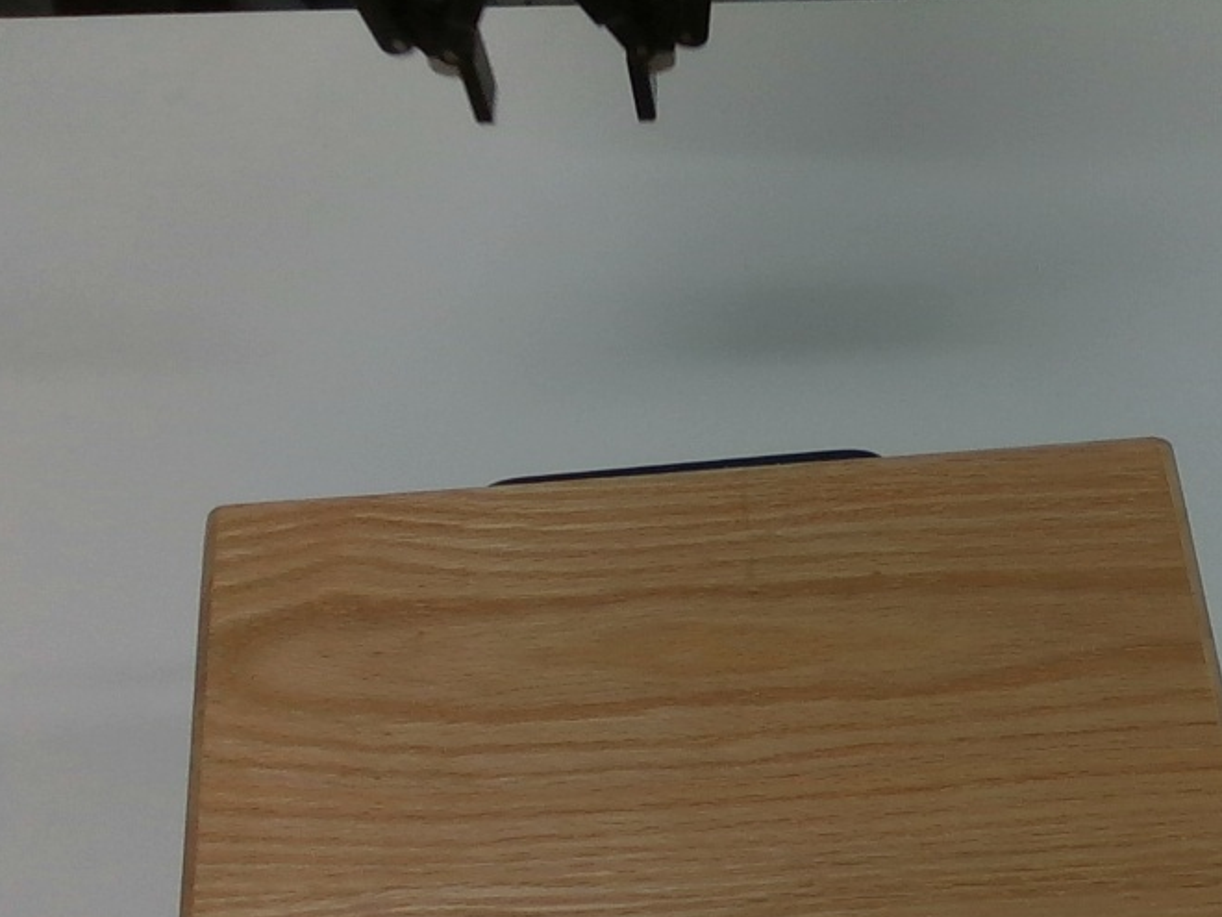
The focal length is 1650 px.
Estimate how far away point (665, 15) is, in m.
0.629
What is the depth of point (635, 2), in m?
0.636
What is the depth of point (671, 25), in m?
0.630
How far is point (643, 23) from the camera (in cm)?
62.5
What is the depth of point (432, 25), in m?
0.631
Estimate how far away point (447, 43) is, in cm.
62.9
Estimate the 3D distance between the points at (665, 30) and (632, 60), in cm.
1.9
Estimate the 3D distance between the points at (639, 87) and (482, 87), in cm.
6.3
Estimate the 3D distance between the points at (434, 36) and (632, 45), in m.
0.076
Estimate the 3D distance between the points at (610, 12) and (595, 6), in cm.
0.6
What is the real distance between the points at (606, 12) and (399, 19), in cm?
7.9
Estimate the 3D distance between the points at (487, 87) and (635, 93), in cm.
6.2
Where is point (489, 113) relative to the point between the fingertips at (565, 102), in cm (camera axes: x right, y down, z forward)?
-3.0, 0.7, -0.8
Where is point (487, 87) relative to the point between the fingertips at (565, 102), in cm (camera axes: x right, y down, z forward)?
-3.0, -0.2, -1.2
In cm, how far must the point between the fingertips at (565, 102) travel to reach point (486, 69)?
3.4
